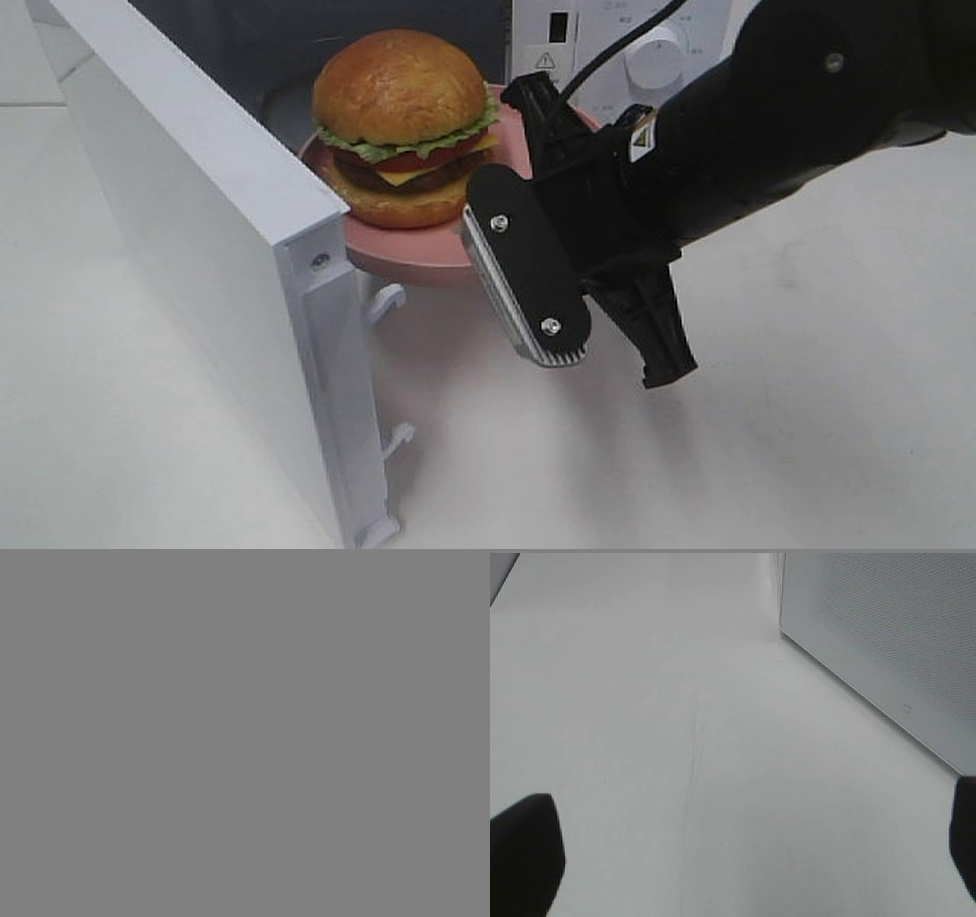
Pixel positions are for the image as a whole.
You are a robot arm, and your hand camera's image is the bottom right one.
Input: What is the distance between the camera and pixel 634,785?
Output: 327 millimeters
Input: Compared to pixel 799,883, how much farther from the lens is pixel 636,778?
Output: 44 millimeters
Input: Tell me how far it is between pixel 636,778 and the perforated white microwave panel at 920,614.
Output: 172 millimeters
Input: I'm wondering how far pixel 761,689 is from pixel 799,883.
Output: 135 millimeters
Input: Judging by depth only, is pixel 761,689 nearer to the viewer than the perforated white microwave panel at 920,614? Reply YES or NO.
Output: NO
Input: How far off is pixel 937,763 from whoever took this picture?
Output: 334 millimeters
Input: depth of pixel 725,748
Output: 344 millimeters
Input: How far does pixel 738,591 lie from the point of view of this shot?
Output: 450 millimeters
